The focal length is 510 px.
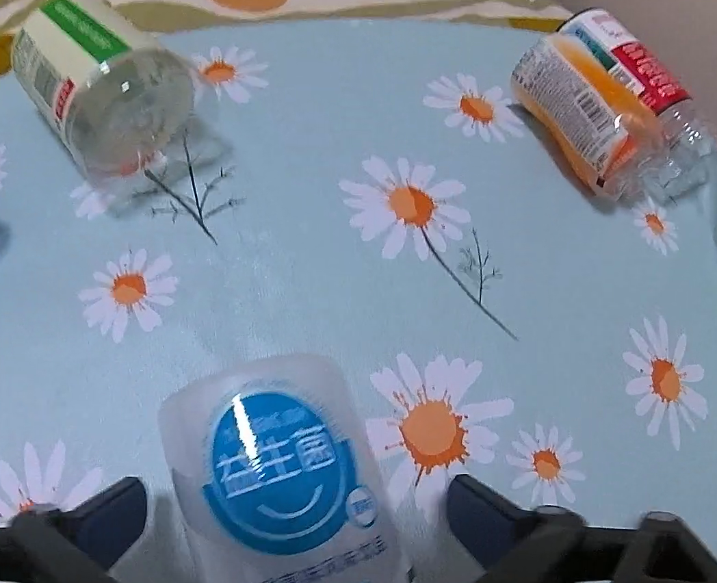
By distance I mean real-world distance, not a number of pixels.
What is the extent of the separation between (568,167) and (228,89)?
0.634 feet

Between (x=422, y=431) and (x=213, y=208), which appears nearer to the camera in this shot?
(x=422, y=431)

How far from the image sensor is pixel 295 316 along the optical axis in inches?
7.80

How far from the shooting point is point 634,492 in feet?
0.63

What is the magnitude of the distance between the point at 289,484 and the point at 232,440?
1.7cm

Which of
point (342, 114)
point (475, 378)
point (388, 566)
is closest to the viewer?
point (388, 566)

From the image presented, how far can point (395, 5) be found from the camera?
2.044 feet

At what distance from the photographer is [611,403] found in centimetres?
21.1

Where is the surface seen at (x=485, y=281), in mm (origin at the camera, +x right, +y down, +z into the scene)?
(57, -5, 224)

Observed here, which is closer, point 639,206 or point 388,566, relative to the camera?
point 388,566

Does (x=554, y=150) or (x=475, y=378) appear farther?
(x=554, y=150)

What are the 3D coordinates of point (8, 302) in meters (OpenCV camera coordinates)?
(-0.144, 0.000, 0.177)

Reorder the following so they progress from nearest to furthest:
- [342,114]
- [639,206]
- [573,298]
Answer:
[573,298] → [342,114] → [639,206]

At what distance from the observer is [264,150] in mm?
234

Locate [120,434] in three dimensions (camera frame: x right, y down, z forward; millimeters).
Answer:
(-85, 50, 164)

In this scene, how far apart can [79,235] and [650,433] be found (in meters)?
0.28

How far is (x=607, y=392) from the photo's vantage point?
8.38 inches

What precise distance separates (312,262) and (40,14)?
0.18 meters

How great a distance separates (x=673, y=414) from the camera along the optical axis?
216 millimetres

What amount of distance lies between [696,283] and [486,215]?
5.78 inches

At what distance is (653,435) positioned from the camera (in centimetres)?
20.8

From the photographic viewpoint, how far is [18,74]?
193 mm
